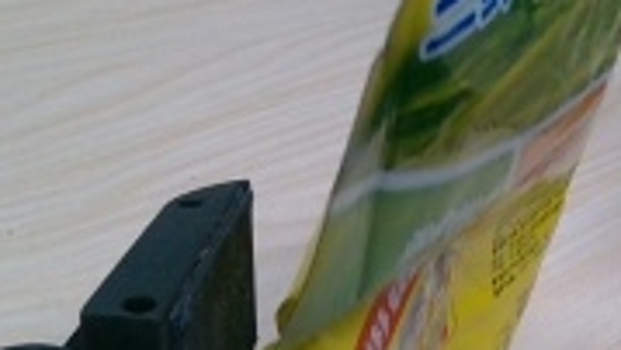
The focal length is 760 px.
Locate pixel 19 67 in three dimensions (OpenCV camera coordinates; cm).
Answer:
(-11.9, -4.4, 33.3)

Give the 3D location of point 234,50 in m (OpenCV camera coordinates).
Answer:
(-0.034, -0.057, 0.362)

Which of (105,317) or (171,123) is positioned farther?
(171,123)

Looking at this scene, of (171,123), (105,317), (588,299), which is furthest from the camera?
(171,123)

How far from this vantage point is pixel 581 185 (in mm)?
304

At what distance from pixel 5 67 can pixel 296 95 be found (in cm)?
12.0

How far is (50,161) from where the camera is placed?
0.285 m

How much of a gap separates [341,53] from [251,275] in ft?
0.885

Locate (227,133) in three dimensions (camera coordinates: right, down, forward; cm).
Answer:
(-3.2, -1.6, 30.9)

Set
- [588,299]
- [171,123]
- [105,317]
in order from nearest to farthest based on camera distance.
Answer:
1. [105,317]
2. [588,299]
3. [171,123]

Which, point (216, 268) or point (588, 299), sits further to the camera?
point (588, 299)

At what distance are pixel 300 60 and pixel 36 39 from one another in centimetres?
11.5

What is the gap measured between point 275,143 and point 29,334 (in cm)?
12.2

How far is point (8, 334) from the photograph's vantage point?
0.725 ft

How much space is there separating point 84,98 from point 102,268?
0.099 meters

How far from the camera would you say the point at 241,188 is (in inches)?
4.26

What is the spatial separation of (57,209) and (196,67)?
0.351ft

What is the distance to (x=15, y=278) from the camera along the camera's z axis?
9.37 inches

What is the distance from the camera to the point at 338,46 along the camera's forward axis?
37.5cm

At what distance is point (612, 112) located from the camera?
0.353 meters

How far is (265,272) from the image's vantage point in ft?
0.818

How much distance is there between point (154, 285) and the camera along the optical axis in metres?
0.081
